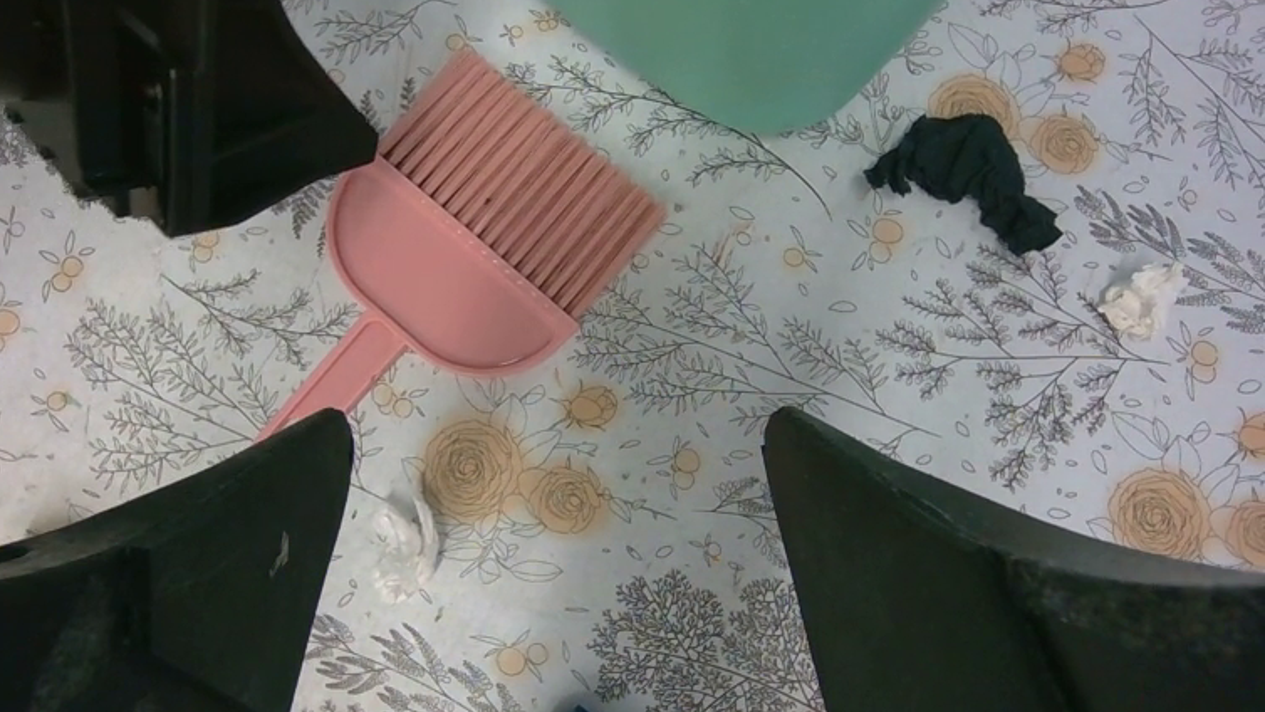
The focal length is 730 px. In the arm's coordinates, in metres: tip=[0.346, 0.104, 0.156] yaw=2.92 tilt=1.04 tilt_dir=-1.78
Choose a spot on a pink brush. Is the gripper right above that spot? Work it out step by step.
Pink brush: pixel (487, 227)
Where the gripper would land: (571, 440)
Offset right in the image ≈ -0.035 m
Offset up in the image ≈ 0.091 m
Image right, in the arm's axes = (cos(yaw), sin(yaw)) = (cos(2.92), sin(2.92)) = (-0.976, 0.220)
Image up, in the arm's axes = (-sin(yaw), cos(yaw)) = (-0.220, -0.976)
Move = offset right · image right + offset up · image up = -0.035 · (-0.976, 0.220) + 0.091 · (-0.220, -0.976) = (0.014, -0.097) m
Goal = tip + move = (0.346, 0.104) + (0.014, -0.097) = (0.360, 0.007) m
Length of the move = √(0.014² + (-0.097)²) = 0.098 m
Lined up (within 0.02 m)? 0.098 ≥ 0.02, so no
